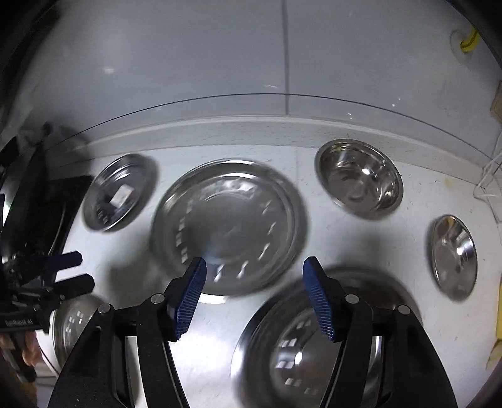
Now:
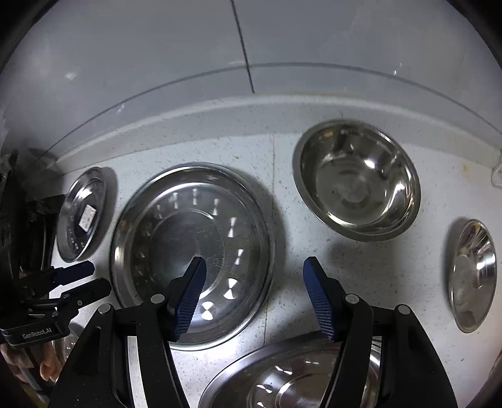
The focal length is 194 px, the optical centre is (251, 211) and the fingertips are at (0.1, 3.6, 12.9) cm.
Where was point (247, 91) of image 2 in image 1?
[281, 112]
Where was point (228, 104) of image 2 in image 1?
[266, 120]
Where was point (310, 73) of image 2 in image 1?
[330, 104]
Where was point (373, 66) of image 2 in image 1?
[376, 102]
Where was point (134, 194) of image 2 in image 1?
[180, 177]
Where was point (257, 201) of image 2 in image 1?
[286, 191]
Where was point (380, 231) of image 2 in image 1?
[375, 213]
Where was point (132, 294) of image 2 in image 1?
[171, 256]
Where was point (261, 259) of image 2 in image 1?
[289, 230]
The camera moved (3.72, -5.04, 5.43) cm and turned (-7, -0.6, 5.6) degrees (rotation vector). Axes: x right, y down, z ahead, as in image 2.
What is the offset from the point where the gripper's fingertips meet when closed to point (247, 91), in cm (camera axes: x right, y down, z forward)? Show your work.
In image 1: (281, 112)
Lens distortion: too large to triangulate
Depth by eye ≈ 19.5 cm
Right of the camera ≈ -0.6 cm
Down from the camera ≈ -14.1 cm
Offset = (right, down, depth) - fingertips = (-0.6, -14.1, 19.5) - (0.1, 3.6, 12.9) = (-0.7, -17.7, 6.6) cm
Between the fingers? no
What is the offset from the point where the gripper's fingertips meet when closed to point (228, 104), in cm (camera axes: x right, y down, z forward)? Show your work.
In image 1: (266, 120)
Lens distortion: too large to triangulate
Depth by eye ≈ 20.5 cm
Right of the camera ≈ -2.8 cm
Down from the camera ≈ -12.7 cm
Offset = (right, down, depth) - fingertips = (-2.8, -12.7, 20.5) - (0.1, 3.6, 12.9) = (-2.9, -16.3, 7.6) cm
Between the fingers? no
